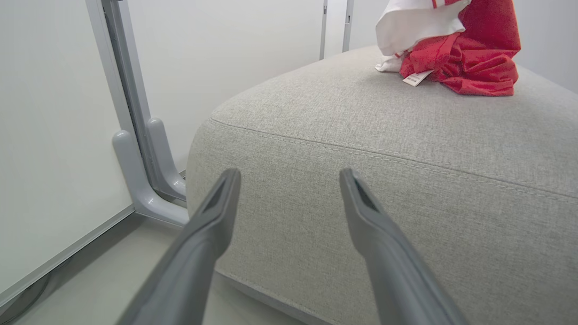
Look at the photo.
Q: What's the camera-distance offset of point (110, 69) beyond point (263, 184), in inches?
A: 7.6 inches.
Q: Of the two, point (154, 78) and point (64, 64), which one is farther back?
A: Point (154, 78).
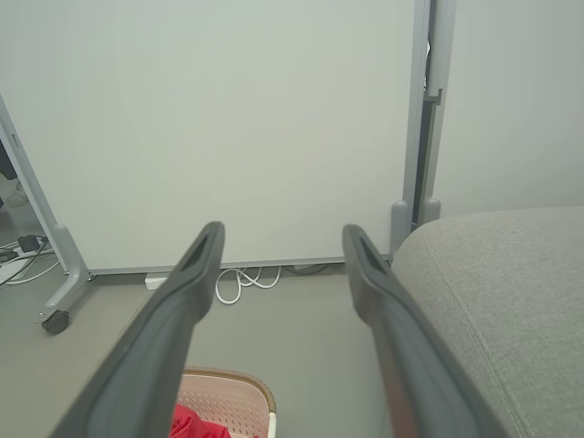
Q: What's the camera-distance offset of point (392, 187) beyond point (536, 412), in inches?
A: 20.8 inches.
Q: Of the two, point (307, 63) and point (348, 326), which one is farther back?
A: Point (348, 326).
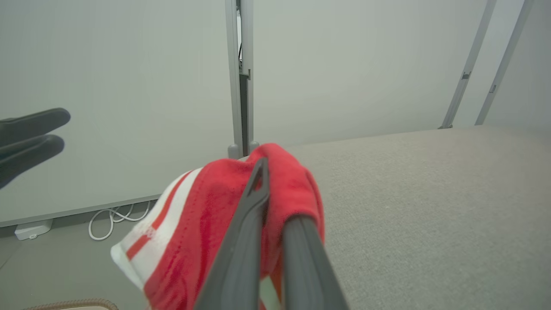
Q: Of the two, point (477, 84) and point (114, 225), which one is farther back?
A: Point (477, 84).
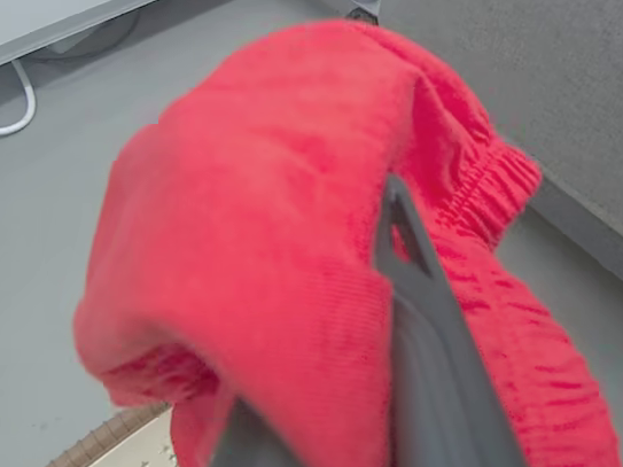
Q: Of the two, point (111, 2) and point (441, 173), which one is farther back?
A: Point (111, 2).
